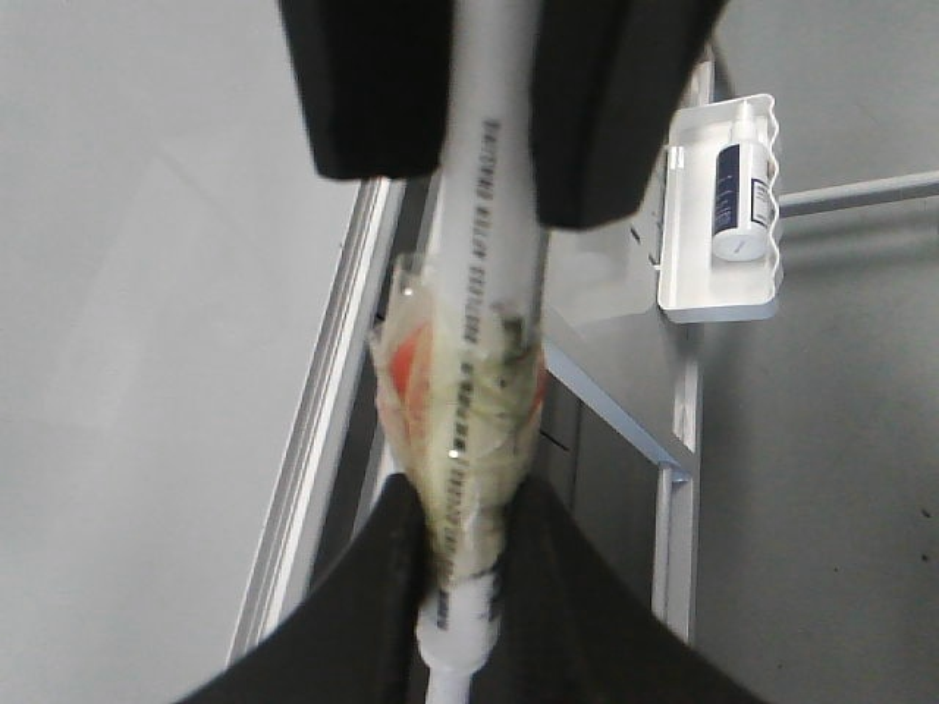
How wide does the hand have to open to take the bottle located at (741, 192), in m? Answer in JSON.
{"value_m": 0.038}
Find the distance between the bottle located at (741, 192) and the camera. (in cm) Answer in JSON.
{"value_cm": 55.1}
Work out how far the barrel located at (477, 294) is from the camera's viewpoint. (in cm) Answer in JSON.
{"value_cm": 8.7}
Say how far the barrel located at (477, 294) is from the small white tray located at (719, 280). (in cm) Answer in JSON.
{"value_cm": 50.3}
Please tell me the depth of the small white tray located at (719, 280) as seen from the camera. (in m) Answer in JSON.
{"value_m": 0.553}
